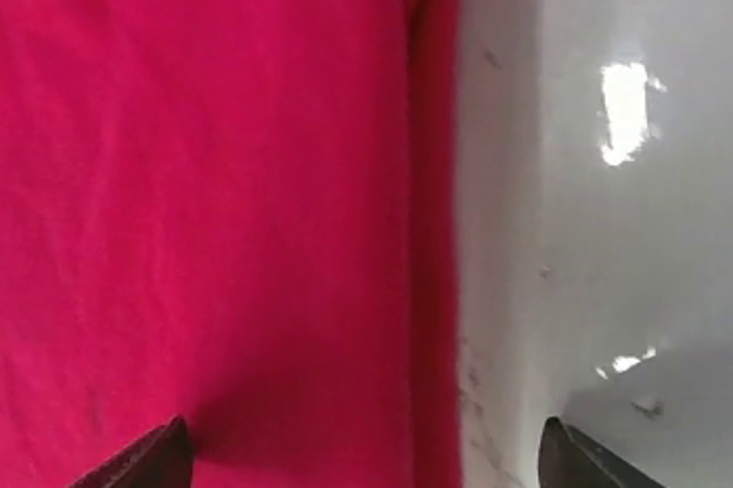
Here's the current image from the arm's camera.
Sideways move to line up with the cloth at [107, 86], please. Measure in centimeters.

left 4.8

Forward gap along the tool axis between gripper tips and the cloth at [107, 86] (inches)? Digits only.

2.1

